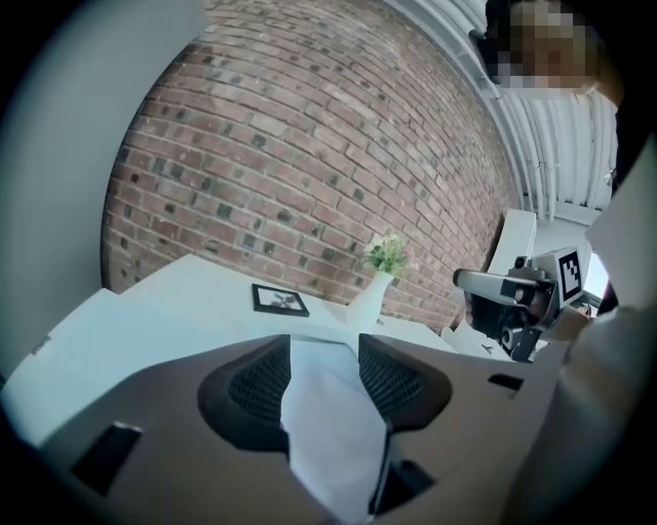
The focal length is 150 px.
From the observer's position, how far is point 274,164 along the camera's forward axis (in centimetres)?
41.6

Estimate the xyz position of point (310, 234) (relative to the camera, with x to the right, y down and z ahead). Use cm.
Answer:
(-6.3, -9.1, 51.7)

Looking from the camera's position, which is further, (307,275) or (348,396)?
(307,275)

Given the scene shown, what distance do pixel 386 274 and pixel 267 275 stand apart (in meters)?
0.389

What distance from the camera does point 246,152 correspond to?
1.245ft

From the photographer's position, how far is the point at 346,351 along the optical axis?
34.0 centimetres

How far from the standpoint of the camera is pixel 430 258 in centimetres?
76.3

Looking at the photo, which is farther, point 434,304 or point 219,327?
point 434,304

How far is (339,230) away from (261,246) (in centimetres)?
27.2

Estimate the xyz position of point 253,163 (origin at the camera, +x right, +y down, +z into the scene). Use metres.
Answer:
(-0.228, -0.294, 0.396)

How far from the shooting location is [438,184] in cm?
63.5

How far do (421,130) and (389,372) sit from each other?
0.886 meters

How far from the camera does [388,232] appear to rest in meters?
0.618

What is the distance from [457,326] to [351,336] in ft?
4.478

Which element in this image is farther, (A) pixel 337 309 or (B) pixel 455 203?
(B) pixel 455 203

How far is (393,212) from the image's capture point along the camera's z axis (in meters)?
0.598

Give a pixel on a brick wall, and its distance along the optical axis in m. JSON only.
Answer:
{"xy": [307, 154], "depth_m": 0.434}

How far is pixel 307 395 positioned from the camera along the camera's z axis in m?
0.196
